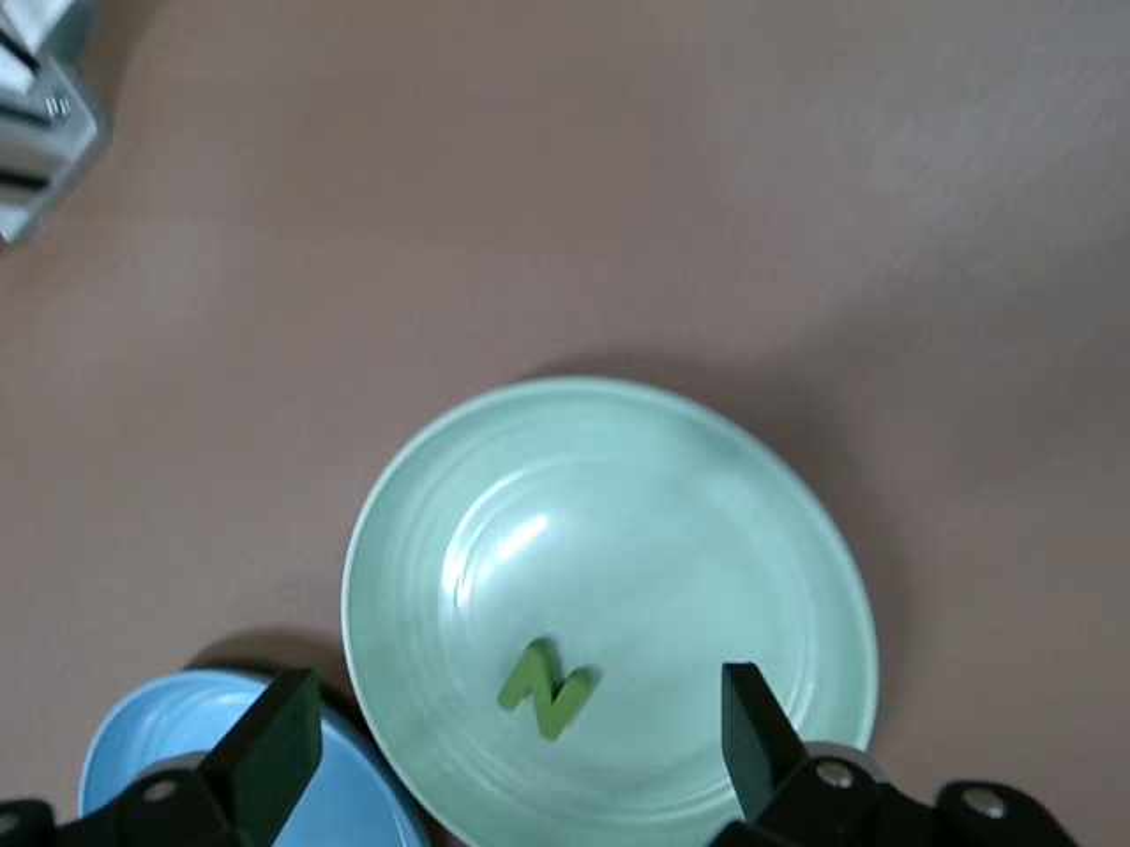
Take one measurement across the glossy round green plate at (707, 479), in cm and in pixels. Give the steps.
Physical size ≈ 19.6 cm
Edge pixels: (341, 612), (871, 612)
Apparent size = 871 - 341 = 530 px
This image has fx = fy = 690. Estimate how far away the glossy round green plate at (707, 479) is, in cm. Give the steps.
Depth = focal length * physical size / apparent size = 690 * 19.6 / 530 = 25.5 cm
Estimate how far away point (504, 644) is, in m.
0.28
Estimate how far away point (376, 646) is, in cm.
28.0
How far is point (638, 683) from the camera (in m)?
0.27
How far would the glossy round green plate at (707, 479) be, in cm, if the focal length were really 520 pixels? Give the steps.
Depth = focal length * physical size / apparent size = 520 * 19.6 / 530 = 19.2 cm
